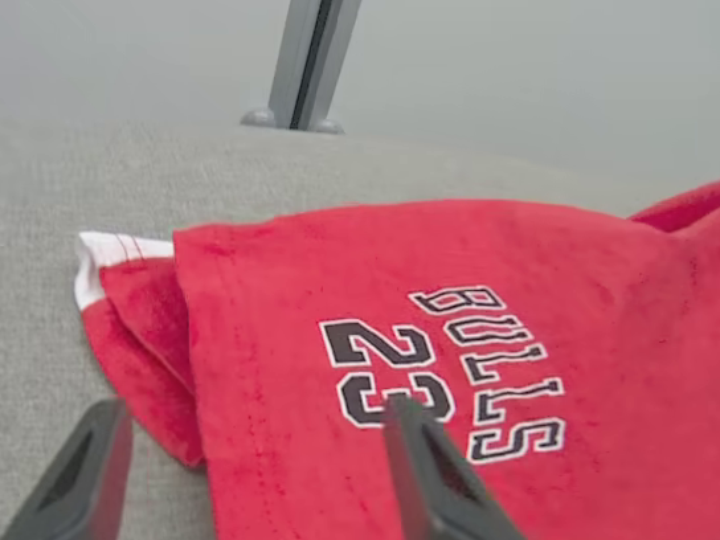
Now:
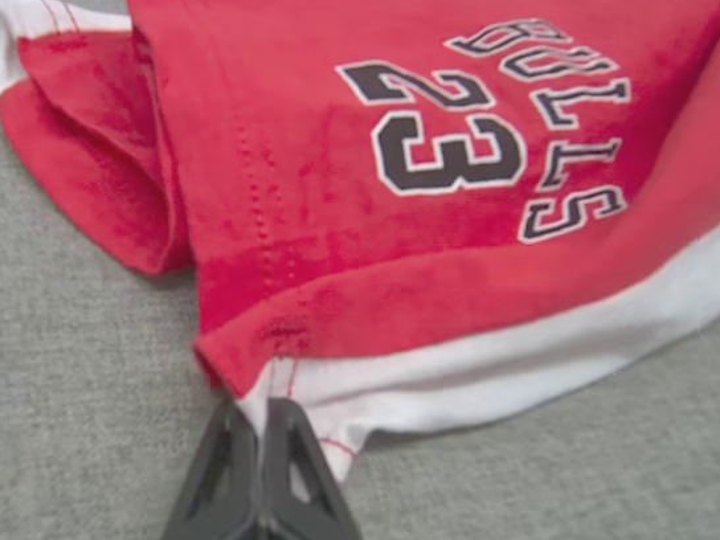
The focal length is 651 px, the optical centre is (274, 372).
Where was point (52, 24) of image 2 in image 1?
[123, 254]
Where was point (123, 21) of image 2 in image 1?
[175, 249]
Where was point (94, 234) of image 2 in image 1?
[154, 429]
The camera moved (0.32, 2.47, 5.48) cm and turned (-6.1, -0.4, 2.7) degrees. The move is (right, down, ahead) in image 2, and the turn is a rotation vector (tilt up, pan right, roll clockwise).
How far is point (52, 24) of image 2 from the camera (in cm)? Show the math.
Same point in image 1: (123, 254)
Lens distortion: small
With the camera's turn undone = (123, 254) rotated by (6.1, 0.4, -2.7) degrees = (117, 188)
Parallax in y = 188 − 24 = 164 px
Pixels from centre = 188 − 372 = -184 px
Depth = (focal length × move down − pixels from centre × move ahead) ÷ parallax = (651 × 2.47 − (-184) × 5.48) ÷ 164 = (1607.97 − (-1008.32)) ÷ 164 = 2616.29 ÷ 164 = 16.0 cm
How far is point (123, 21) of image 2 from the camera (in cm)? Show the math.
Same point in image 1: (175, 249)
Lens distortion: small
With the camera's turn undone = (175, 249) rotated by (6.1, 0.4, -2.7) degrees = (170, 181)
Parallax in y = 181 − 21 = 160 px
Pixels from centre = 181 − 372 = -191 px
Depth = (focal length × move down − pixels from centre × move ahead) ÷ parallax = (651 × 2.47 − (-191) × 5.48) ÷ 160 = (1607.97 − (-1046.68)) ÷ 160 = 2654.65 ÷ 160 = 16.6 cm
